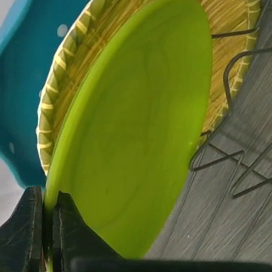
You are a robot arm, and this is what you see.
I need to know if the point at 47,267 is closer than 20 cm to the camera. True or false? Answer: True
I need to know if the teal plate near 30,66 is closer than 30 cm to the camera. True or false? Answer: True
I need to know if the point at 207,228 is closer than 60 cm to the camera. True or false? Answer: True
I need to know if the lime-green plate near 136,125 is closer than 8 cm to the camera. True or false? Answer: False
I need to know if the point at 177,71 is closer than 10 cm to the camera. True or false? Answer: False
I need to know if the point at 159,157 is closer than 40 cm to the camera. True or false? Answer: True
